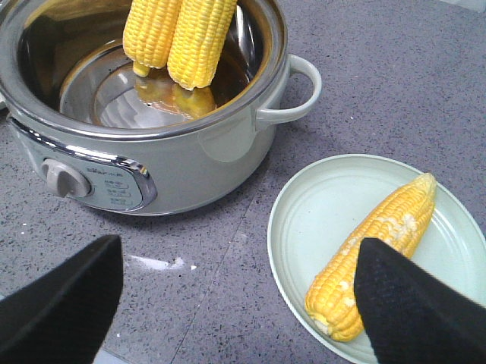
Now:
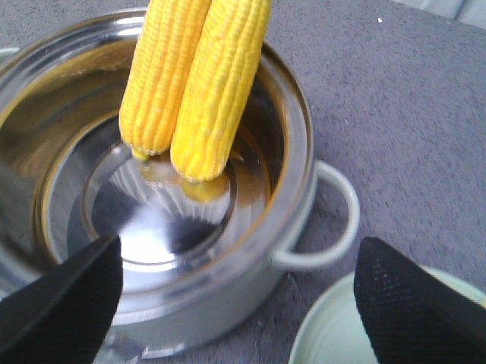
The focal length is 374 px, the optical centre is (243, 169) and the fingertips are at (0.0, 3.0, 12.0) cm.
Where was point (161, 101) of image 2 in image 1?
[161, 17]
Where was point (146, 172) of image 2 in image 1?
[145, 89]
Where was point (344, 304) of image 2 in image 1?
[313, 184]
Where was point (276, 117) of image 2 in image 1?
[256, 30]
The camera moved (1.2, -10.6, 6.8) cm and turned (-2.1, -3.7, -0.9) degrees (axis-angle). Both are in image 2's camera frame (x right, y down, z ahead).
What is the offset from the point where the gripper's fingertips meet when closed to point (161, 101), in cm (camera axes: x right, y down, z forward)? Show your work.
In image 1: (161, 17)
Lens distortion: small
Without the rotation = (161, 17) rotated by (2.1, 3.7, 0.9) degrees = (187, 2)
Parallax in y = 2 - 101 = -99 px
Pixels from centre = 2 - 169 = -167 px
Depth = (focal length * move down - pixels from centre * move ahead) / parallax = (374 * (-10.6) - (-167) * 6.8) / (-99) = (-3964.4 - (-1135.6)) / (-99) = -2828.8 / (-99) = 28.6 cm
Right of the camera = (x - centre x) * depth / focal length = (161 - 243) * 28.6 / 374 = -6.3 cm
Down from the camera = (y - centre y) * depth / focal length = (101 - 169) * 28.6 / 374 = -5.2 cm
Offset = (right, down, depth) - fingertips = (-6.3, -5.2, 28.6) - (0.0, 3.0, 12.0) = (-6.3, -8.2, 16.6) cm
If I closed now, would that point be between the fingertips? no
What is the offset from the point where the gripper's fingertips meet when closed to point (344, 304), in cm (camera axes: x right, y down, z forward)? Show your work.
In image 1: (313, 184)
Lens distortion: small
Without the rotation = (313, 184) rotated by (2.1, 3.7, 0.9) degrees = (338, 172)
Parallax in y = 172 - 304 = -132 px
Pixels from centre = 172 - 169 = 3 px
Depth = (focal length * move down - pixels from centre * move ahead) / parallax = (374 * (-10.6) - 3 * 6.8) / (-132) = (-3964.4 - 20.4) / (-132) = -3984.8 / (-132) = 30.2 cm
Right of the camera ~ 8.0 cm
Down from the camera ~ 10.8 cm
Offset = (right, down, depth) - fingertips = (8.0, 10.8, 30.2) - (0.0, 3.0, 12.0) = (8.0, 7.8, 18.2) cm
If I closed now, would that point be between the fingertips? no
